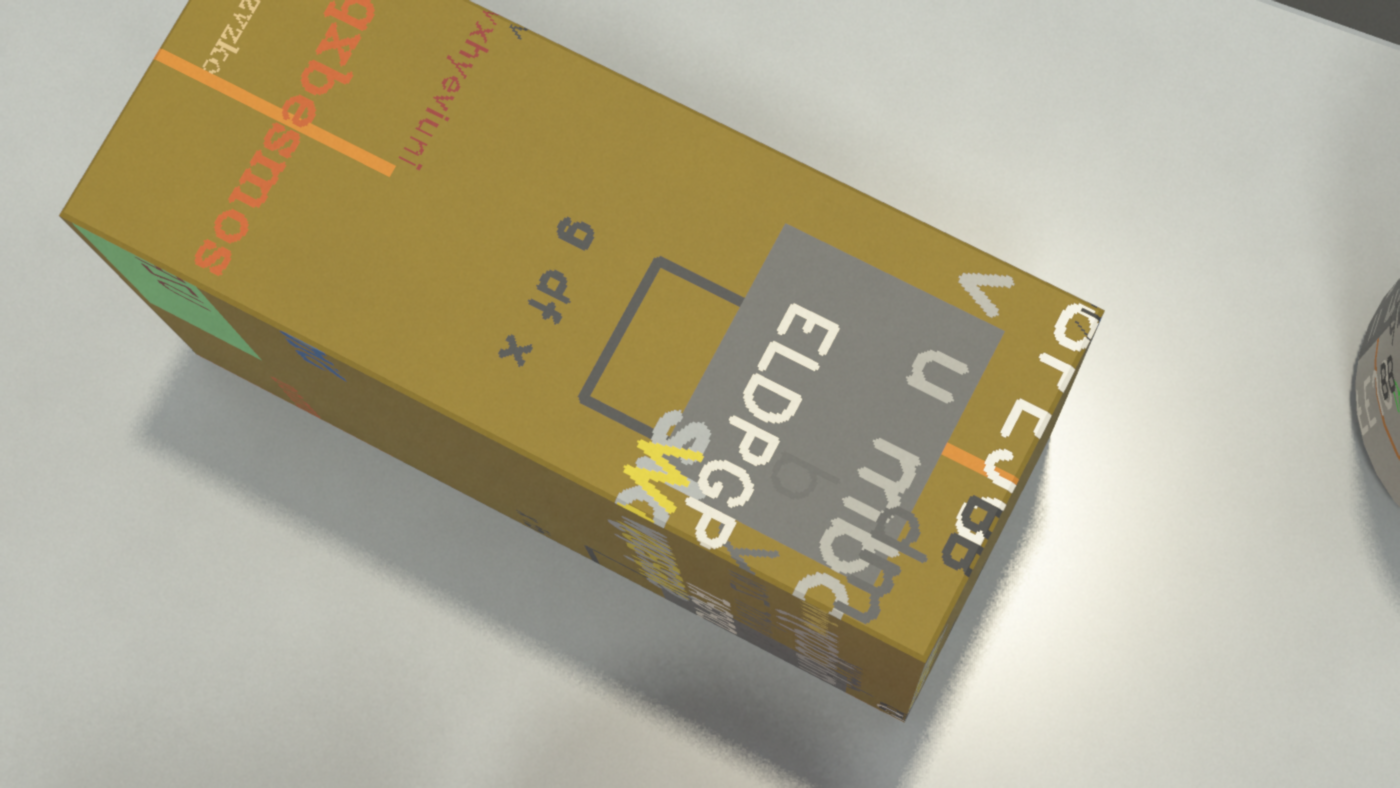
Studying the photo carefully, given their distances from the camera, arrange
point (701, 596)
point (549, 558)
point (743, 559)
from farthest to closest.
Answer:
point (549, 558)
point (701, 596)
point (743, 559)

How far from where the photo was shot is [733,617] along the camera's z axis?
452 millimetres

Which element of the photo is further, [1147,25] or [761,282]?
[1147,25]

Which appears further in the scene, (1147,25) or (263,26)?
(1147,25)

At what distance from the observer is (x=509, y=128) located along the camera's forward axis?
40.4cm

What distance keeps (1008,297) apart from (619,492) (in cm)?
6.9

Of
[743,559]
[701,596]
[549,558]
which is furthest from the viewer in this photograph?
[549,558]

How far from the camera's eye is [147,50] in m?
0.511

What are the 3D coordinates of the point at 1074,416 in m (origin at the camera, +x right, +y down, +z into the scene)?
(0.073, 0.004, 0.485)

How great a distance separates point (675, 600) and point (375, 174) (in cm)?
11.3

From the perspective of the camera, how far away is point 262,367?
459mm

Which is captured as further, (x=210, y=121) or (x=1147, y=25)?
(x=1147, y=25)

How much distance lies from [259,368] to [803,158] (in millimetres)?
117

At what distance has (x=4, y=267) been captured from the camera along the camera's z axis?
50.2 centimetres

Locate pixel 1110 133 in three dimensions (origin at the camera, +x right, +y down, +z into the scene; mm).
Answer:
(82, -52, 498)

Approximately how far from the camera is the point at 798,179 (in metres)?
0.400

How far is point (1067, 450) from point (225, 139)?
0.176 m

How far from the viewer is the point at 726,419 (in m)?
0.391

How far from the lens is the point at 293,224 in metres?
0.402

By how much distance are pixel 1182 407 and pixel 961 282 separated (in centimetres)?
10.6

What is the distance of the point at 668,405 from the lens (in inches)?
15.44

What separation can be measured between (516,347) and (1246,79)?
182mm

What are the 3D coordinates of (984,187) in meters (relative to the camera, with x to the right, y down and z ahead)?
(0.057, -0.041, 0.497)
